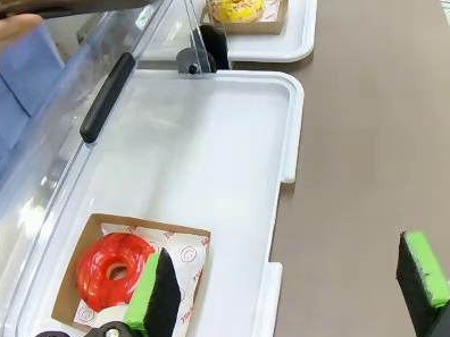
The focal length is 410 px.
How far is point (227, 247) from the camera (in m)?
0.419
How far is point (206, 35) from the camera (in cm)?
57.0
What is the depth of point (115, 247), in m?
0.396
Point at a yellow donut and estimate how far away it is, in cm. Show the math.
Pixel: (239, 3)
Edges: (211, 4), (263, 4)
Size in the image = 263 - 211 = 52 px
Actual size: about 9.2 cm
Distance from the camera = focal length * actual size / size in the image = 410 * 9.2 / 52 = 72.5 cm
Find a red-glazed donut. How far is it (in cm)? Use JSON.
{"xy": [119, 250], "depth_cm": 39.5}
